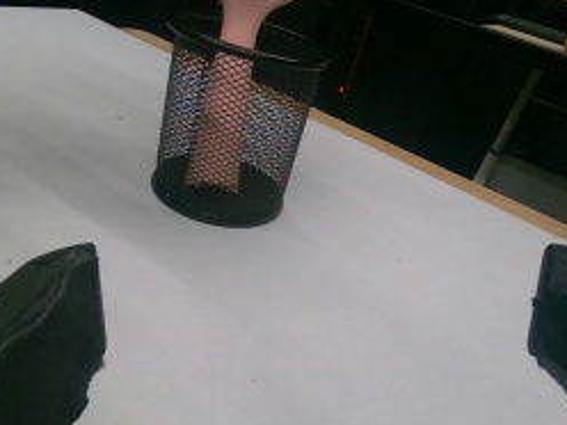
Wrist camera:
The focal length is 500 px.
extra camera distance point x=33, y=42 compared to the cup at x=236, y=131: 8.9 inches.
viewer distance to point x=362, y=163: 17.1 inches.
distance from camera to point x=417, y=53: 66.9 inches.
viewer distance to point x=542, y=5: 57.0 inches.
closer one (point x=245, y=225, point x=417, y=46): Point x=245, y=225.
